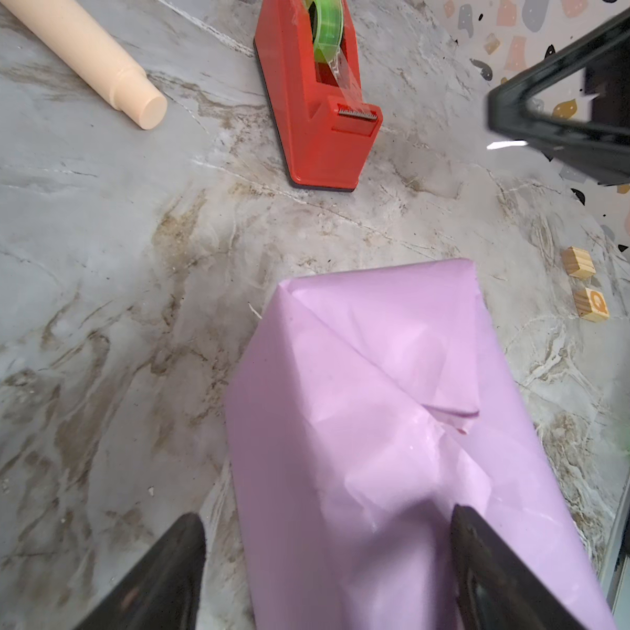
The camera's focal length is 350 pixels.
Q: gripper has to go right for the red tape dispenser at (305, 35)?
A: no
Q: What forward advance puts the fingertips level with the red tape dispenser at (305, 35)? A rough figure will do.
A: approx. 26 centimeters
